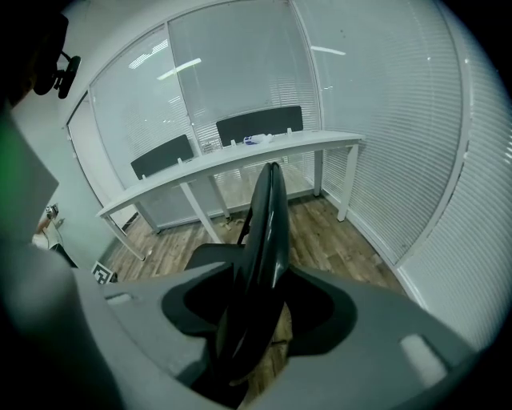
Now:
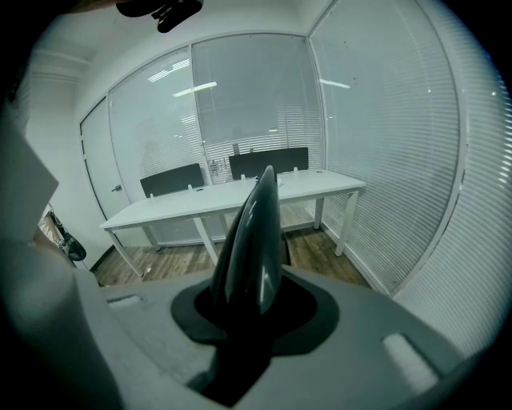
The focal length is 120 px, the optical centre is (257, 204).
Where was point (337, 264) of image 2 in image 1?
[340, 229]
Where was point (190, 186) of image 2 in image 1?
[179, 159]
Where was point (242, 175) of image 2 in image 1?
[232, 141]
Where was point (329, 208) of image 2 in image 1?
[328, 175]
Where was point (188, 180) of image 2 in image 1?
[177, 155]
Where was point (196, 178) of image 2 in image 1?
[185, 152]
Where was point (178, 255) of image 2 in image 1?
[177, 234]
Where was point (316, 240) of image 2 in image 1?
[317, 206]
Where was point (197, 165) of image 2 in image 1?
[184, 137]
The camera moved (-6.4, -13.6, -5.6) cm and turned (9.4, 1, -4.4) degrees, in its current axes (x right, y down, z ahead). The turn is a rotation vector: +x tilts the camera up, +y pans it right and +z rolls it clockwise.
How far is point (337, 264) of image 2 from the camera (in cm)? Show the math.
Same point in image 1: (340, 229)
Lens distortion: too large to triangulate
Estimated depth ~ 94.6 cm
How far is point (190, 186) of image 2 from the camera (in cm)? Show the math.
Same point in image 1: (179, 159)
Lens distortion: too large to triangulate
Estimated depth ~ 114.6 cm
